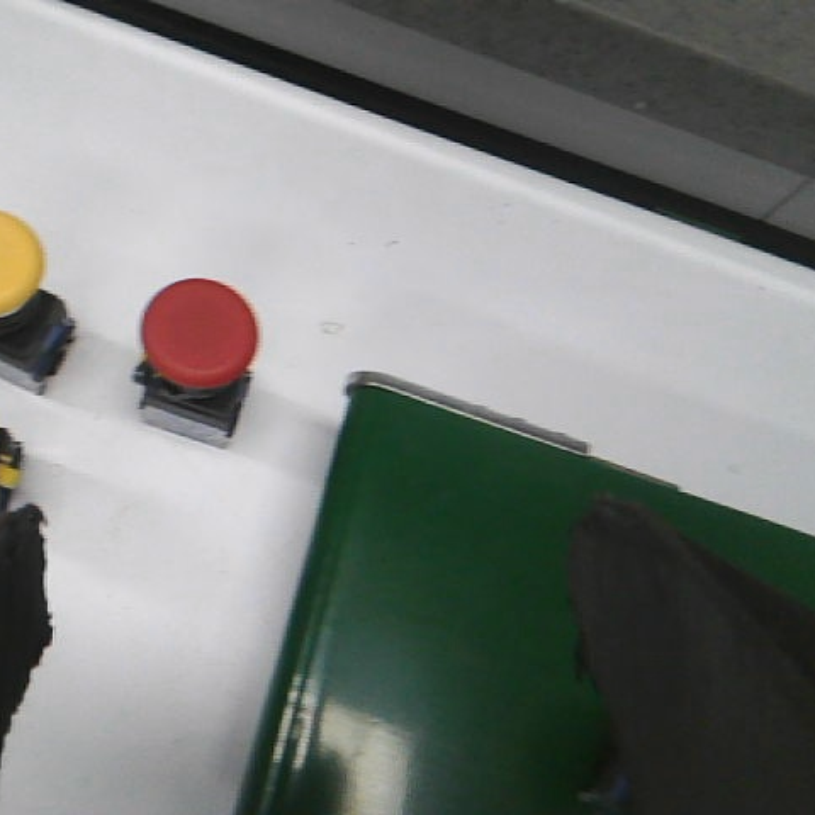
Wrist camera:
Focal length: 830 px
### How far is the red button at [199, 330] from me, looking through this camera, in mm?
The depth is 266 millimetres.

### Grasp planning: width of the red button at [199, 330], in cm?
Around 3.6 centimetres across.

